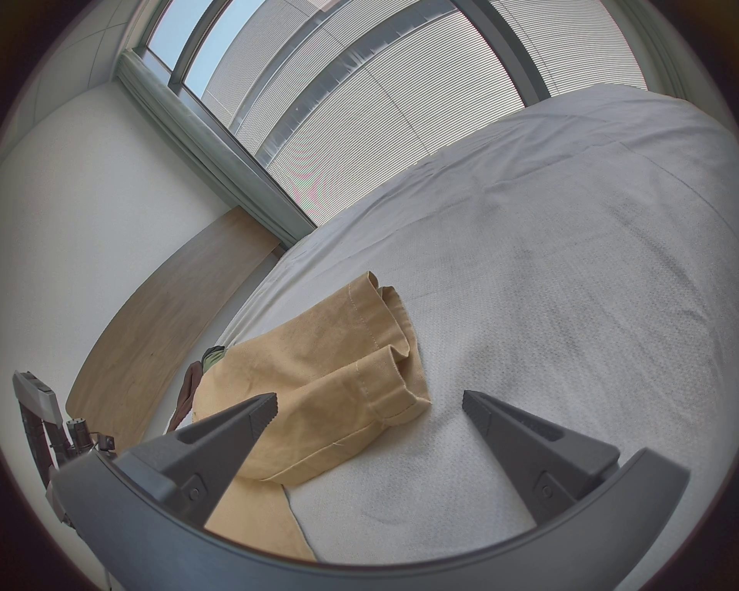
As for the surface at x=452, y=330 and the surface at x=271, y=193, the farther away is the surface at x=271, y=193.
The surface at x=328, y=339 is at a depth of 170 mm.
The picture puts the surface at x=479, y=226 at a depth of 176 mm.
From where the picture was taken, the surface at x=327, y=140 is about 845 mm away.
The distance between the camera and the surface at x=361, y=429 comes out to 95 mm.
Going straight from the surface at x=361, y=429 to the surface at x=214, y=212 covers 1492 mm.
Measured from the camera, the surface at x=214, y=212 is 1032 mm away.
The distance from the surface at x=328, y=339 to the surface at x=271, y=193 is 1194 mm.
